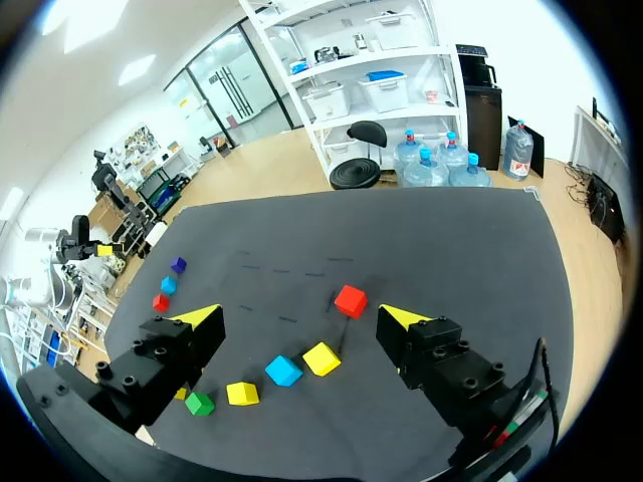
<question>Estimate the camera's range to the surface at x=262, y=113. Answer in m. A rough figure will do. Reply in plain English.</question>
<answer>Roughly 3.1 meters from the viewpoint.</answer>
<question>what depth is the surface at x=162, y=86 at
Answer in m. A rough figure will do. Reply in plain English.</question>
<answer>It's about 2.9 meters away.</answer>
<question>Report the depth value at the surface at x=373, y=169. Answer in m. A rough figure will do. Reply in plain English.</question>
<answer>Somewhere near 1.1 meters.</answer>
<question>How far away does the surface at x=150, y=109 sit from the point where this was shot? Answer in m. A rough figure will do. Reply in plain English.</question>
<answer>That's 2.8 meters.</answer>
